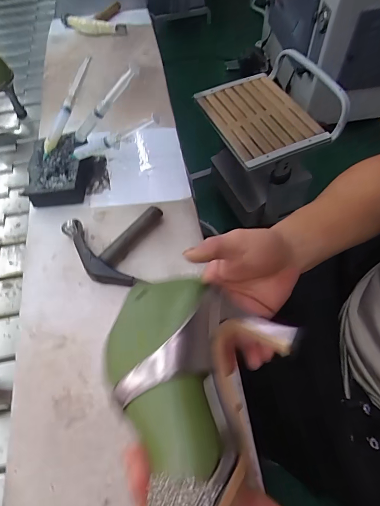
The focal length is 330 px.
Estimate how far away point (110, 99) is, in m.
0.462
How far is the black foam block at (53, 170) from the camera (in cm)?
51.9
